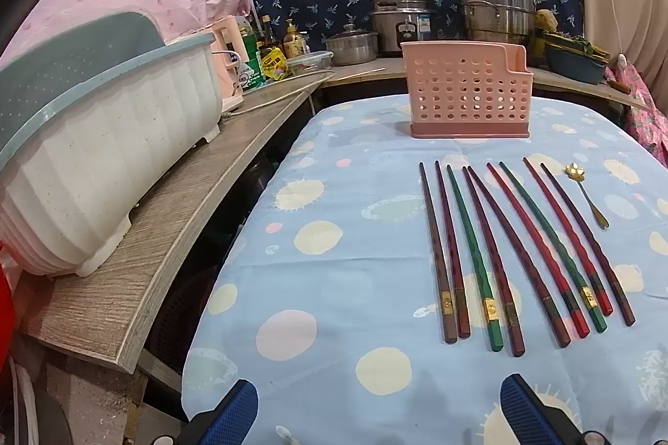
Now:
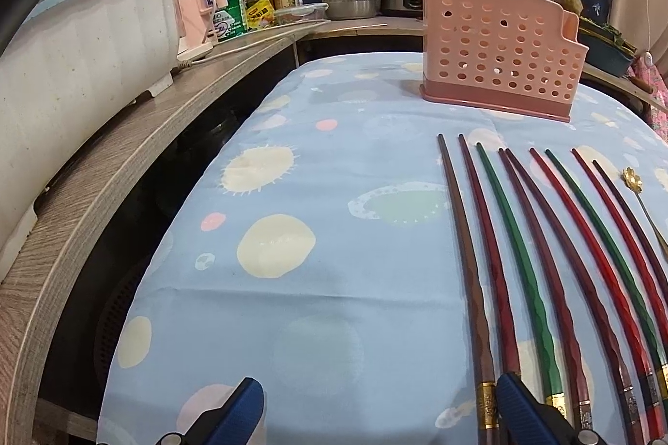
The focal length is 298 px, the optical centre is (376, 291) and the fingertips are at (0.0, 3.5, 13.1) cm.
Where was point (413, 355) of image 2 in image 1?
[401, 283]
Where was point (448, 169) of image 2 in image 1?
[425, 185]
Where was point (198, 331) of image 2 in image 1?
[271, 286]
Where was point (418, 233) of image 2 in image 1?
[404, 224]
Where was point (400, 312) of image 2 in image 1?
[394, 263]
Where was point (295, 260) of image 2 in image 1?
[331, 243]
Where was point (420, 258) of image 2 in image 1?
[405, 236]
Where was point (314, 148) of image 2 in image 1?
[336, 180]
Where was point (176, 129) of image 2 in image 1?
[241, 168]
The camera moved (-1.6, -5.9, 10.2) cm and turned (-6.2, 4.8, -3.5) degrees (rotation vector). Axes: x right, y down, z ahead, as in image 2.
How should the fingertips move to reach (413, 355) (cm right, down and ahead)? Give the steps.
Match in image 1: (401, 283)
Lens distortion: small
Without the rotation = (401, 283) rotated by (6.2, -4.8, 3.5) degrees = (378, 251)
Shift in y = 251 − 355 = -104 px
Pixels from centre = 251 − 291 = -40 px
Depth = (focal length × move down − pixels from centre × move ahead) / shift = (298 × (-5.9) − (-40) × 10.2) / (-104) = (-1758.2 − (-408)) / (-104) = -1350.2 / (-104) = 13.0 cm
Right of the camera = (x − centre x) × depth / focal length = (413 − 376) × 13.0 / 298 = 1.6 cm
Down from the camera = (y − centre y) × depth / focal length = (355 − 291) × 13.0 / 298 = 2.8 cm
From the fingertips = (right, down, depth) − fingertips = (1.6, 2.8, 13.0) − (0.0, 3.5, 13.1) = (1.6, -0.7, -0.1) cm
Between the fingers? yes
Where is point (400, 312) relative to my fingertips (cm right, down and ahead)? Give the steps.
Match in image 1: (394, 263)
Lens distortion: small
Without the rotation = (394, 263) rotated by (6.2, -4.8, 3.5) degrees = (372, 230)
Shift in y = 230 − 312 = -82 px
Pixels from centre = 230 − 291 = -61 px
Depth = (focal length × move down − pixels from centre × move ahead) / shift = (298 × (-5.9) − (-61) × 10.2) / (-82) = (-1758.2 − (-622.2)) / (-82) = -1136 / (-82) = 13.9 cm
Right of the camera = (x − centre x) × depth / focal length = (400 − 376) × 13.9 / 298 = 1.1 cm
Down from the camera = (y − centre y) × depth / focal length = (312 − 291) × 13.9 / 298 = 1.0 cm
From the fingertips = (right, down, depth) − fingertips = (1.1, 1.0, 13.9) − (0.0, 3.5, 13.1) = (1.1, -2.5, 0.8) cm
Between the fingers? no
